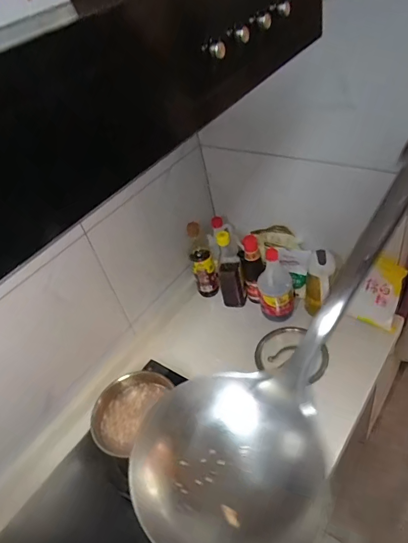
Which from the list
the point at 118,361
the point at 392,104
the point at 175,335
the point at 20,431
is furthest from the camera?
the point at 175,335

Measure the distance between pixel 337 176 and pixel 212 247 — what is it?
407mm

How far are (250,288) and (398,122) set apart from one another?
555 mm

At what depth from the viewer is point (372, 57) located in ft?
1.80

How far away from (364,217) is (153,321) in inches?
31.63

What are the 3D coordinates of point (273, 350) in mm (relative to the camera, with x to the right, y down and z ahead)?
(182, 207, 1038)

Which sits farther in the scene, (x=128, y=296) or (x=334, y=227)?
(x=334, y=227)

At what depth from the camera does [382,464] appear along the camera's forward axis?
1.64m

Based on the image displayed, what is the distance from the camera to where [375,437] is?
1.71 m

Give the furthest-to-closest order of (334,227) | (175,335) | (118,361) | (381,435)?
(381,435) → (334,227) → (175,335) → (118,361)

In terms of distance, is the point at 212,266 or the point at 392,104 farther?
the point at 212,266

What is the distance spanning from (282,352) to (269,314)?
11.7cm

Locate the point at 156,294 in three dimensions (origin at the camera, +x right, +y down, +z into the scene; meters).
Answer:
(-0.131, 0.064, 1.096)

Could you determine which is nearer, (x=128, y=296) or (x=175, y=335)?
(x=128, y=296)

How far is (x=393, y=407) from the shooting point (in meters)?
1.80

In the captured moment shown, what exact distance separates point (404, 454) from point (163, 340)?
4.049 ft

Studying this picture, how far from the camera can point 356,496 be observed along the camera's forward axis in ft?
5.18

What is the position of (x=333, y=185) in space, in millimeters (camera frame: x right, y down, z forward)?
(384, -256, 1174)

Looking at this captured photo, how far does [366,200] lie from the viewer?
124.6 cm

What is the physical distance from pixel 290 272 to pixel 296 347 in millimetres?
219

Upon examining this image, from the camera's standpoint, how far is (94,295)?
0.95m

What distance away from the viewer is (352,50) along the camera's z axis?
534 mm

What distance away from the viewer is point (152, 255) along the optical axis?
3.554 feet
